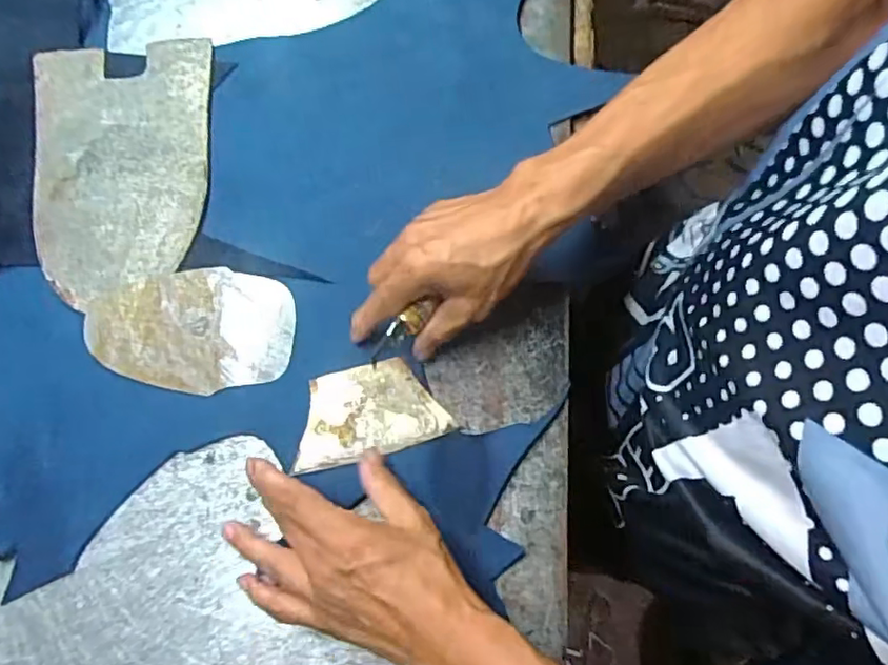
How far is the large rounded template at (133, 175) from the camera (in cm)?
52.2
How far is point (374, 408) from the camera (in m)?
0.449
